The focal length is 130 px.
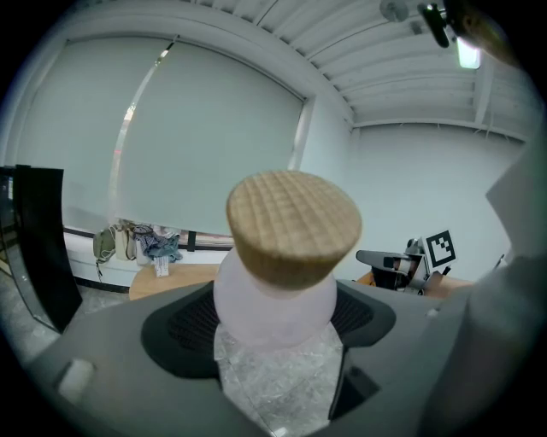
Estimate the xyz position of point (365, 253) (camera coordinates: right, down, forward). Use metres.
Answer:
(0.179, 0.070, 0.217)

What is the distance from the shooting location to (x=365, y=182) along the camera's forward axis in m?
1.695

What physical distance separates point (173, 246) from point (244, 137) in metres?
1.263

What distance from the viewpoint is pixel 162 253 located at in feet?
2.773

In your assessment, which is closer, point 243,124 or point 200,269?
point 200,269

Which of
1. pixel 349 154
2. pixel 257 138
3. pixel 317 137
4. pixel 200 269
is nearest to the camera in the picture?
pixel 200 269

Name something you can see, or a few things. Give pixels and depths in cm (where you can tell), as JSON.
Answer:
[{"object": "pale frosted container", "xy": [273, 303], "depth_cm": 5.2}, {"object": "round cork lid", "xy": [292, 224]}]

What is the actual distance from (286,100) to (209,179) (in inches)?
52.80

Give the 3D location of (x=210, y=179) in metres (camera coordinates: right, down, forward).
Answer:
(-0.581, -0.349, 1.093)

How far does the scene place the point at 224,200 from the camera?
1.197 m

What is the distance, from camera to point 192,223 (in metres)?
1.096

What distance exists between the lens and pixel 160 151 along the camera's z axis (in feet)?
2.650

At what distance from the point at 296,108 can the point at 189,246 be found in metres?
2.052

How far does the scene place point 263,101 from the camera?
1.129 meters

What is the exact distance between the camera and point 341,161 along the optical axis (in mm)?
1795

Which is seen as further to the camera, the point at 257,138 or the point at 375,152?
the point at 375,152

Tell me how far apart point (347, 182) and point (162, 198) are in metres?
2.416

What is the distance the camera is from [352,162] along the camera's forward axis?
1.844 m
